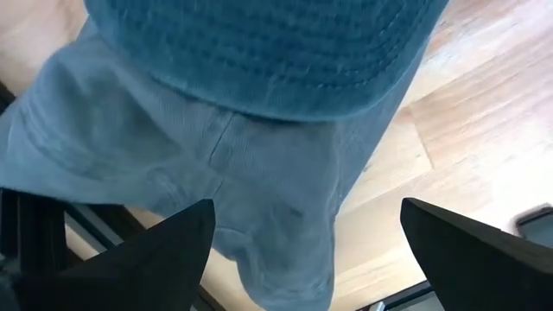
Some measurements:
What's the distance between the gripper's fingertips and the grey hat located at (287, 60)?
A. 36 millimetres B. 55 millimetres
B
